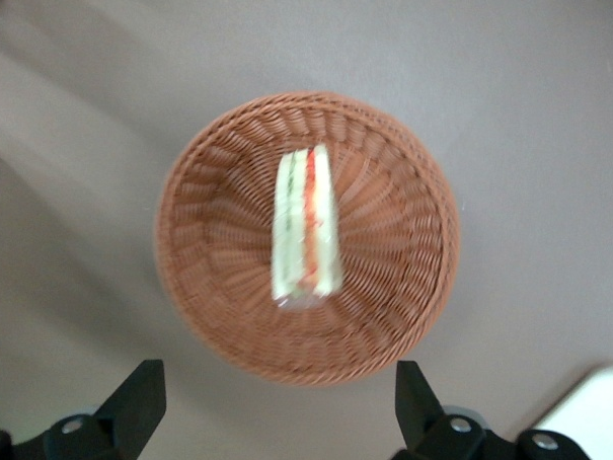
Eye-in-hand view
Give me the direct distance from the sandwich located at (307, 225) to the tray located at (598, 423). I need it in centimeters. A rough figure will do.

44cm

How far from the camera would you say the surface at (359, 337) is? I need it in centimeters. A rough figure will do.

42cm

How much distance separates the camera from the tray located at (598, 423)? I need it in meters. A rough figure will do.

0.45m

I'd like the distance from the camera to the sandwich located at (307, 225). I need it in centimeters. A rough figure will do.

33cm

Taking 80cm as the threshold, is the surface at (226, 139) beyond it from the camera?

no

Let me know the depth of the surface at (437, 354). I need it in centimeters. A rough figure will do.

45cm

